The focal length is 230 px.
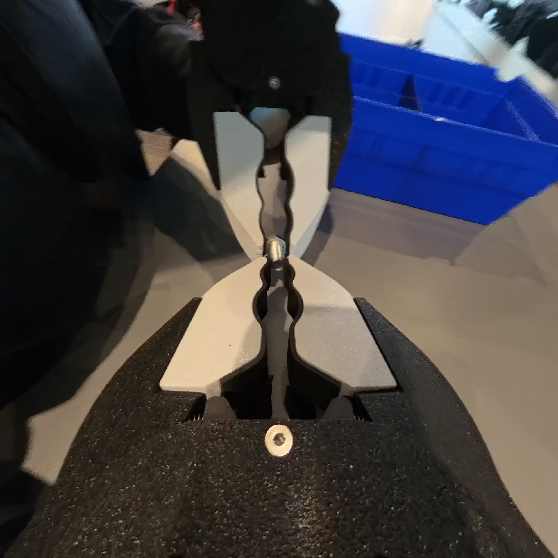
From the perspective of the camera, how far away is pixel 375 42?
0.320m

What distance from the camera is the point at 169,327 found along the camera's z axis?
0.264 feet

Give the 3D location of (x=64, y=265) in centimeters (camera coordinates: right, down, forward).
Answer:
(-13.2, -0.8, 14.4)

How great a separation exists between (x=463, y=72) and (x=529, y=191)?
209 millimetres

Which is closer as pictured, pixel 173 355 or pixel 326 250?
pixel 173 355

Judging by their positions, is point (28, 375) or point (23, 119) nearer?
point (23, 119)

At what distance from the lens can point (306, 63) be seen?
125 millimetres

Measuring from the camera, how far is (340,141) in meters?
0.138

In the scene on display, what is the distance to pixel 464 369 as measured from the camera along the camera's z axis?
0.641 ft

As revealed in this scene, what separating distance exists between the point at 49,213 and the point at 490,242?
0.416 metres

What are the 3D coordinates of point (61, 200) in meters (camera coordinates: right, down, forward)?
(-0.128, -0.046, 0.138)

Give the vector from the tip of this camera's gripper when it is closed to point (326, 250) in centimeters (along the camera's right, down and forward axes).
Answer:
(5.0, -1.9, 10.3)

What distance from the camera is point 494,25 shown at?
2.850 meters

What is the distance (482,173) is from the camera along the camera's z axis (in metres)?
0.243

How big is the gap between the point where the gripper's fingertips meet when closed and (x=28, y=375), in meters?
0.175

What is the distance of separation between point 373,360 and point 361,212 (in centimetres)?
25.2

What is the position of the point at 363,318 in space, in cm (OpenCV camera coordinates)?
(3.0, 1.4, 8.4)

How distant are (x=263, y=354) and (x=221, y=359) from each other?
0.49 inches

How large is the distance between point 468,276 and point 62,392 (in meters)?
0.366

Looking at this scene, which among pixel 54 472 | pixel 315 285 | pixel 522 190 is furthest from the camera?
pixel 522 190

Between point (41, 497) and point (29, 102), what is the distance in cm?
20.8

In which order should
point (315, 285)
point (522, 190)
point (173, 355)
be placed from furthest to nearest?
1. point (522, 190)
2. point (315, 285)
3. point (173, 355)

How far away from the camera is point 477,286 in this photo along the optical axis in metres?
0.245

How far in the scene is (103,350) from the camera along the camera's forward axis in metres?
0.169

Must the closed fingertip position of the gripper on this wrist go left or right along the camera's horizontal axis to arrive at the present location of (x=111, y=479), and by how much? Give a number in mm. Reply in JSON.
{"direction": "left", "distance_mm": 31}

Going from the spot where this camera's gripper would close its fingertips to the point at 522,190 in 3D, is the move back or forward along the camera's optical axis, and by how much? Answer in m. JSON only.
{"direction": "forward", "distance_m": 0.107}

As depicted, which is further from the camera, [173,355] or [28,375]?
[28,375]
